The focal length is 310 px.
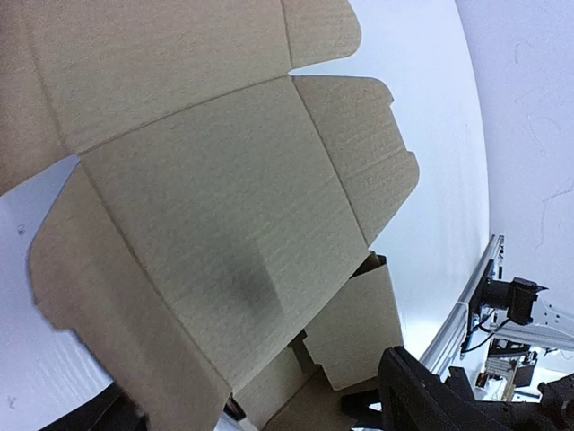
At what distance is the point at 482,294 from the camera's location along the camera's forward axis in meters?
0.530

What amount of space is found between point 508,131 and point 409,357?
710mm

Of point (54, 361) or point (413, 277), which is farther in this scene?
point (413, 277)

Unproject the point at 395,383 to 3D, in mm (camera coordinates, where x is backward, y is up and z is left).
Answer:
(-75, -50, -34)

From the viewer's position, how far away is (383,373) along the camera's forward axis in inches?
3.31

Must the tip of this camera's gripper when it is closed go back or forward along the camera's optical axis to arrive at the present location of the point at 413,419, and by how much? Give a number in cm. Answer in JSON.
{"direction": "back", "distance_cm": 3.2}

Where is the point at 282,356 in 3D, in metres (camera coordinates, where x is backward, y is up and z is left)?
(-0.200, -0.104, -0.003)

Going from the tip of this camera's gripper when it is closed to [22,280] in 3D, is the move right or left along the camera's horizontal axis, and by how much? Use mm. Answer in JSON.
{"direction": "left", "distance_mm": 112}

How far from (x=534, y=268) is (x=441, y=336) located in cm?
42.1

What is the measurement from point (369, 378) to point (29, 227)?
22.8 centimetres

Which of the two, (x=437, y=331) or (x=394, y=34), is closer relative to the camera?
(x=394, y=34)

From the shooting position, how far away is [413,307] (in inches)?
13.26

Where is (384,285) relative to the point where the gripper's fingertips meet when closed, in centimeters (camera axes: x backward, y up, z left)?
(-7.0, 1.0, -6.0)

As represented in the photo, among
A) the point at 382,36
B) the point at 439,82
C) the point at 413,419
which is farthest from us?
the point at 439,82

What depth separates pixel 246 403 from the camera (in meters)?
0.181

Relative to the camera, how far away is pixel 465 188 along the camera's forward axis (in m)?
0.454

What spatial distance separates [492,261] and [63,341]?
785mm

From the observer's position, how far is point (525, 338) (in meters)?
0.599

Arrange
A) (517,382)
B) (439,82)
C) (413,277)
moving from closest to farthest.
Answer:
(413,277), (439,82), (517,382)

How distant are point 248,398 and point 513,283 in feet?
1.943

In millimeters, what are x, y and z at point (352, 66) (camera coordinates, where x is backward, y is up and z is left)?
(-238, 123, -64)

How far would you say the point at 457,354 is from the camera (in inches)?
18.96

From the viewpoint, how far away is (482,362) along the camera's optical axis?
0.740 m

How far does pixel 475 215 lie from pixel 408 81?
35.2cm

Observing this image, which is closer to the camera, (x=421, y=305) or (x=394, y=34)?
(x=394, y=34)

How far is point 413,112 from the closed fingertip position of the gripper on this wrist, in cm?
31.6

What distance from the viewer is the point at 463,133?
450 mm
